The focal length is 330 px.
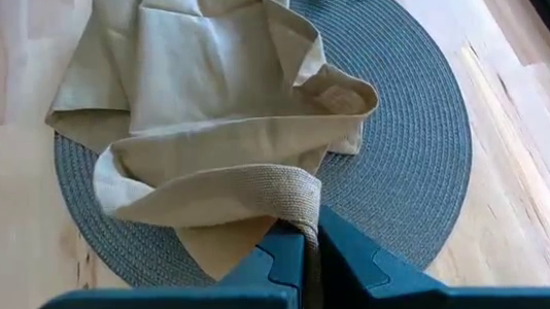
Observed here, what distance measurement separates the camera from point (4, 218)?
0.254m

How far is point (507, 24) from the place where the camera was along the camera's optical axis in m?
0.362

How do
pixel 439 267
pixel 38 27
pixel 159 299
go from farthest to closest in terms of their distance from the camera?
1. pixel 38 27
2. pixel 439 267
3. pixel 159 299

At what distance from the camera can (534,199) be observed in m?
0.287

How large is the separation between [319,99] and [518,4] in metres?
0.279

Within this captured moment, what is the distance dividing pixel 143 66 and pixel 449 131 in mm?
278

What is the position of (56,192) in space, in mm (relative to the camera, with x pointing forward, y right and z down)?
(264, -173, 30)

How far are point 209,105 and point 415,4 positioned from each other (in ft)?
0.833

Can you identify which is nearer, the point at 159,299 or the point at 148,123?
the point at 159,299

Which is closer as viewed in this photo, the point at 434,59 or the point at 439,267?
the point at 439,267

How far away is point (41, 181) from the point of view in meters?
0.267

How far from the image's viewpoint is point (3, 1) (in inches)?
13.07

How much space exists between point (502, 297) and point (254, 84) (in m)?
0.274

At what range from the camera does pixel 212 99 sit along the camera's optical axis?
0.941ft

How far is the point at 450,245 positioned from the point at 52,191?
0.323 metres

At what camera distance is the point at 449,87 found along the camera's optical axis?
0.324 m

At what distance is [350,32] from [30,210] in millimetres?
326

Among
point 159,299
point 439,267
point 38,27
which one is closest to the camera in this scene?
point 159,299

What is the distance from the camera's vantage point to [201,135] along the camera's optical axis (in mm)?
256

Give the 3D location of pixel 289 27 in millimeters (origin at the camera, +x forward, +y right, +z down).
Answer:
(299, 13, -113)

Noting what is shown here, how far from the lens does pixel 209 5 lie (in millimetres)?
315

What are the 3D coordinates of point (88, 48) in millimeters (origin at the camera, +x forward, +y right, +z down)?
(302, -167, -94)

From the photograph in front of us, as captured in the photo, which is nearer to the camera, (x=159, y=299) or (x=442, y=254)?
(x=159, y=299)
